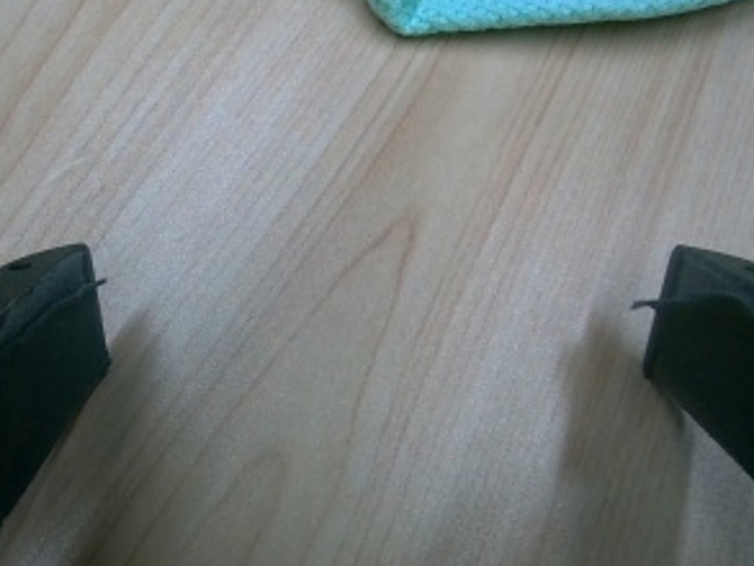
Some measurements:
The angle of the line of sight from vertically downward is 22°.
